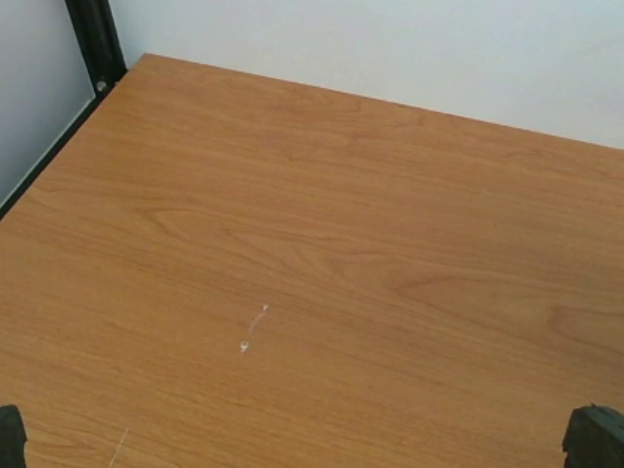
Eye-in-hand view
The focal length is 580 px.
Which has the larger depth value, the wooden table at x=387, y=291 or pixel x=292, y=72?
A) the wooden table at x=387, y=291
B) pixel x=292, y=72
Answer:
B
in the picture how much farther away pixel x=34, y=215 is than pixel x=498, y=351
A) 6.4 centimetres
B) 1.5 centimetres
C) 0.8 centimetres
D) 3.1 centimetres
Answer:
A
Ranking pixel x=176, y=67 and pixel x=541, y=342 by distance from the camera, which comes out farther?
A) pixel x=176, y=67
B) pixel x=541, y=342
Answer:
A
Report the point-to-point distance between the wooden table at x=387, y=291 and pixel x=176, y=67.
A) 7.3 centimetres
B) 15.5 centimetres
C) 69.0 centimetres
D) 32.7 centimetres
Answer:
D
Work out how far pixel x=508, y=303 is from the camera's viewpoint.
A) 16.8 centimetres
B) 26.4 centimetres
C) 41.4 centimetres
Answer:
C
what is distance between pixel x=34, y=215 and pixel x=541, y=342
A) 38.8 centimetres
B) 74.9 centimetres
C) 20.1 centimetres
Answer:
A
